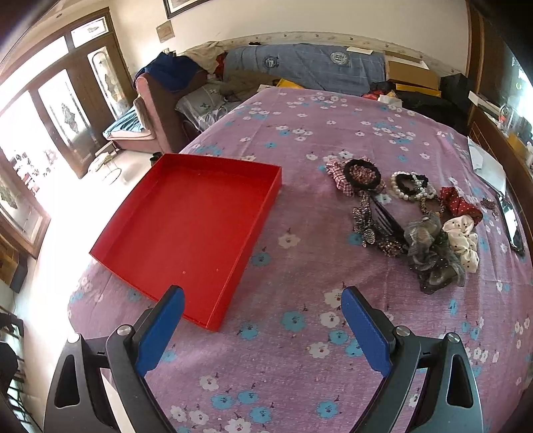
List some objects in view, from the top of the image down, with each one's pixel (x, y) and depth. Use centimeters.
1. black hair tie: [400, 179]; 28.3 cm
2. black hair tie: [376, 182]; 25.3 cm
3. pearl bracelet: [422, 189]; 25.7 cm
4. red tray: [194, 223]; 28.3 cm
5. gray organza scrunchie: [430, 255]; 17.3 cm

